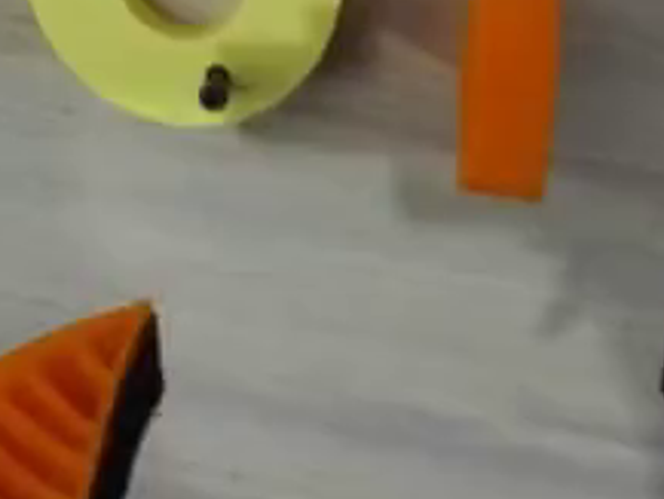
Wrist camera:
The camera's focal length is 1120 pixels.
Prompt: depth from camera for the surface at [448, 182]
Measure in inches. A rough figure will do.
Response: 14 inches.

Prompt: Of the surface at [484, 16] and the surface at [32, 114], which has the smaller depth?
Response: The surface at [484, 16].

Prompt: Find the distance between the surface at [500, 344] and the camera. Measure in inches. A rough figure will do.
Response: 15 inches.

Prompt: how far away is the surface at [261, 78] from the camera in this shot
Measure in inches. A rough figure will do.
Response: 13 inches.

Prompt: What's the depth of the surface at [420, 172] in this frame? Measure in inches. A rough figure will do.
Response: 14 inches.

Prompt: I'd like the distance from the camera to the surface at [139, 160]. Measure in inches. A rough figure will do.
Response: 14 inches.

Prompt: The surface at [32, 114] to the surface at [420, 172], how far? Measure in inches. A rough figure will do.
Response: 5 inches.

